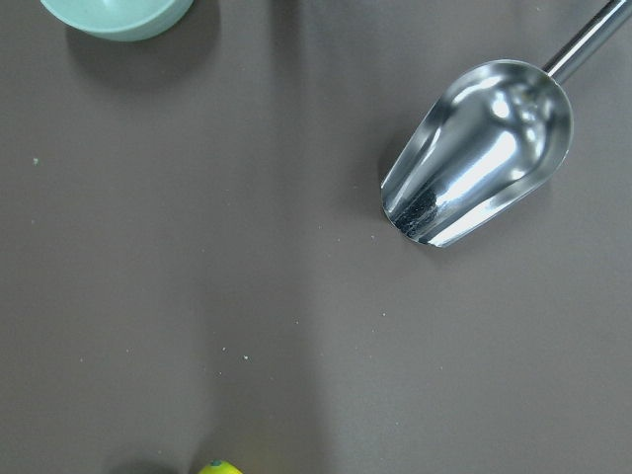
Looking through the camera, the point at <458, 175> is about 34.3 centimetres away.
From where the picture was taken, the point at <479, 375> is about 35.9 centimetres away.
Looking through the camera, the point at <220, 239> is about 37.8 centimetres away.
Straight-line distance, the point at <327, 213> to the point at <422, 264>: 8.6 centimetres.
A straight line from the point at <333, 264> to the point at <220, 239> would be 9.5 centimetres long.
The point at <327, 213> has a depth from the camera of 37.2 centimetres.
